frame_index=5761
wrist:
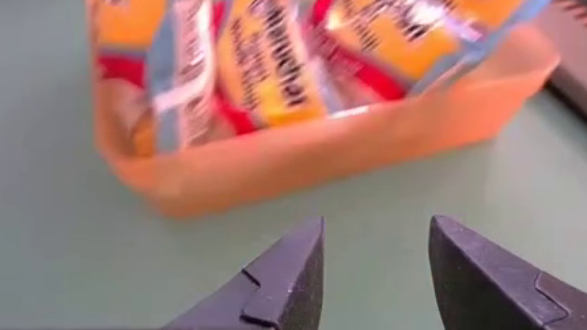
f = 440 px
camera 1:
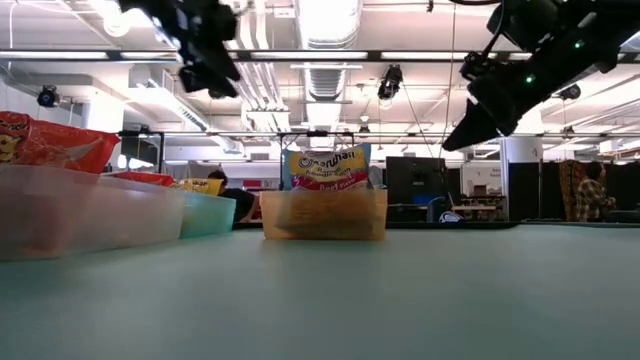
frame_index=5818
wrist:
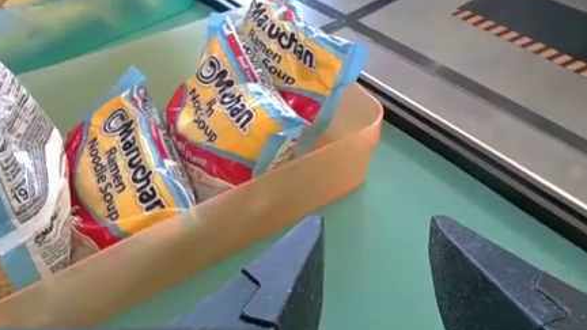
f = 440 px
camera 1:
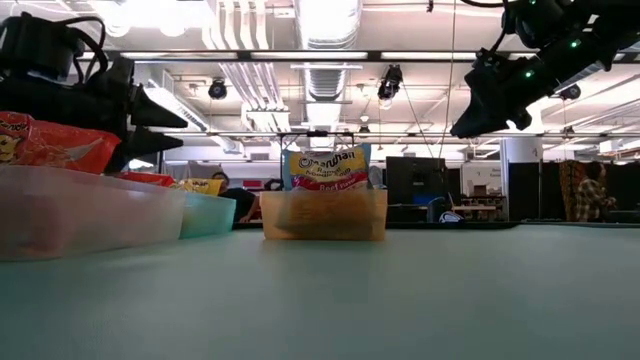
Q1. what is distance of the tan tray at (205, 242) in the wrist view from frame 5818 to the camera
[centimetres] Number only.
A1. 27.0

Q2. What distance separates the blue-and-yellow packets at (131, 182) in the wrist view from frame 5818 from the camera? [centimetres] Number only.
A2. 28.3

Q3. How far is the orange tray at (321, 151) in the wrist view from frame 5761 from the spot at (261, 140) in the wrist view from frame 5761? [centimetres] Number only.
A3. 4.0

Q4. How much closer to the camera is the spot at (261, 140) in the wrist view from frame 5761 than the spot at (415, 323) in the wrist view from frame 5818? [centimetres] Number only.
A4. 4.5

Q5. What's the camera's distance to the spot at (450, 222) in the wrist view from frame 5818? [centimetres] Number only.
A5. 9.8

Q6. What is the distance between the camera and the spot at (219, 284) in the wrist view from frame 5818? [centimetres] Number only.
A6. 28.3

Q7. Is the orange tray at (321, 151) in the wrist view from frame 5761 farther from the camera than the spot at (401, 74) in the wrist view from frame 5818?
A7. no

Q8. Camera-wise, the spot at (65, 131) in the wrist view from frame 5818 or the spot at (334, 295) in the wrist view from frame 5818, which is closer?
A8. spot at (334, 295) in the wrist view from frame 5818

